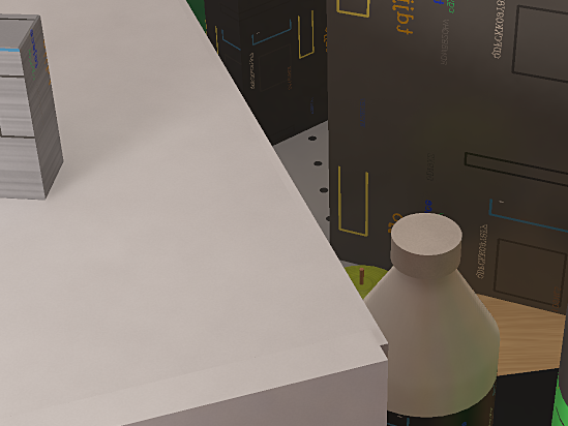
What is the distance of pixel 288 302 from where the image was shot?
0.476 meters

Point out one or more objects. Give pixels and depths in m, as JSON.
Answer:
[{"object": "bottle", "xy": [435, 373], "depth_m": 0.551}]

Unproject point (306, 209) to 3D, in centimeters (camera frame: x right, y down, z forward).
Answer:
(0.9, -0.1, 52.3)

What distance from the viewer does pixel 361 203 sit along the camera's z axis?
2.612ft

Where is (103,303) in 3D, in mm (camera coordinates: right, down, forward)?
(-68, 34, 478)

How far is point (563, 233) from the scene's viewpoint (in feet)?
2.450

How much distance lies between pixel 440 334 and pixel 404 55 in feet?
0.733

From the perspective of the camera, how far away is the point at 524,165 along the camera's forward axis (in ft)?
2.400

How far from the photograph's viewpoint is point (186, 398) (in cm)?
43.5

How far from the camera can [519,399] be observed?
0.714 metres

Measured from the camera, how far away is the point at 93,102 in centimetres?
59.7

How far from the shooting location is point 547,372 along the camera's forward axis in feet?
2.397
